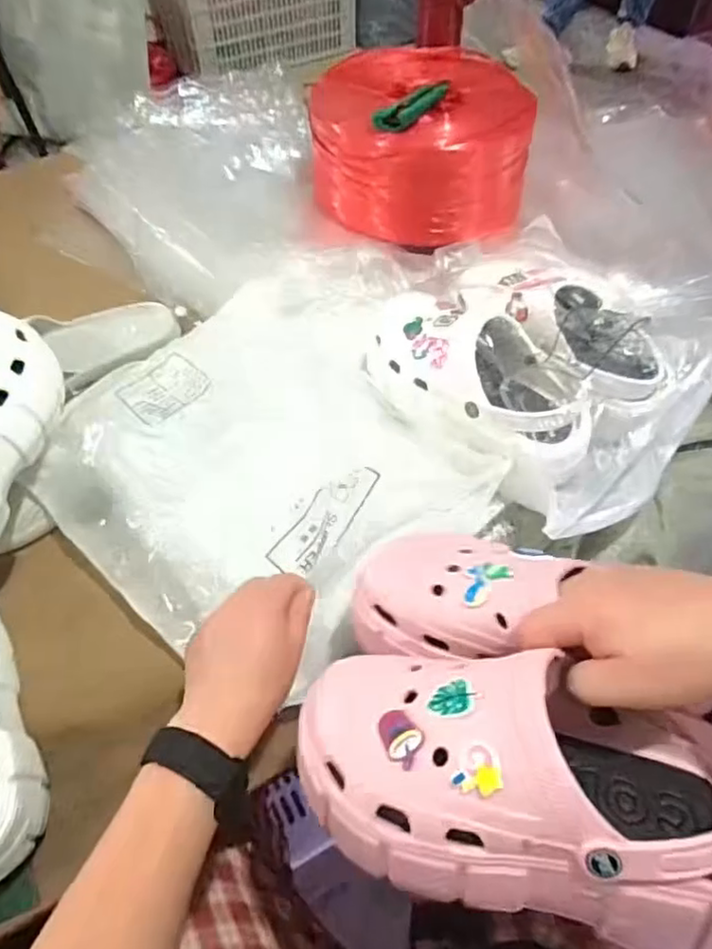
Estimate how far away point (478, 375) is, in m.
0.536
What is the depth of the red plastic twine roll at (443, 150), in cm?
80.3
